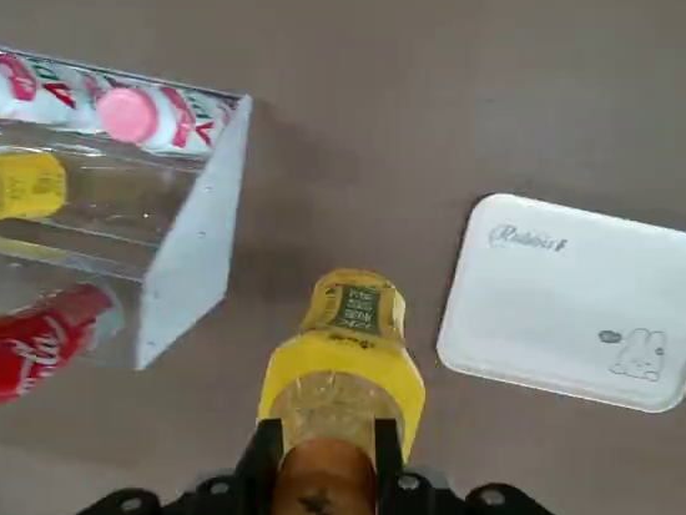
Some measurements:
Q: How much distance separates the camera from the yellow bottle at (348, 369)? No need to be exact.
A: Approximately 7 in.
Q: At what distance from the camera does point (369, 178) appear? No need to be exact.
A: Approximately 22 in.
